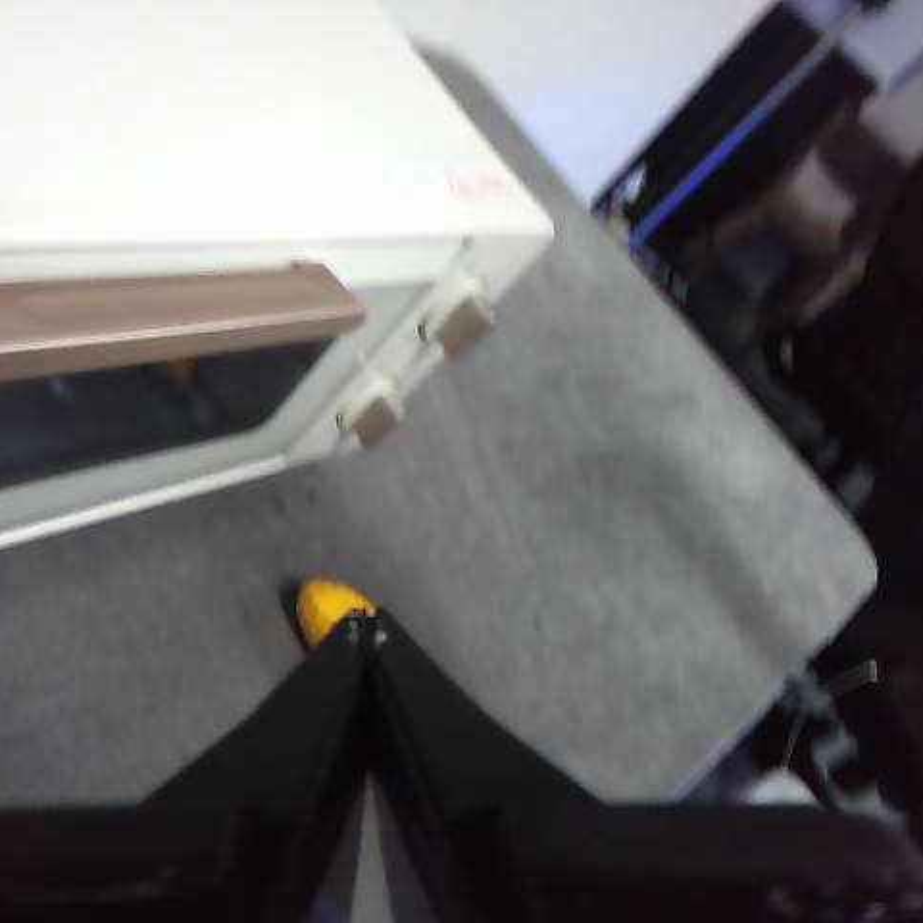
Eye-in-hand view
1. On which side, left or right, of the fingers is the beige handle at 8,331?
Left.
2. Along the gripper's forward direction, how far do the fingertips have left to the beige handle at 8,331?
9.8 cm.
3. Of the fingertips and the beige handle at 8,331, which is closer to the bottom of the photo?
The fingertips.
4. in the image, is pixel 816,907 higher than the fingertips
No.
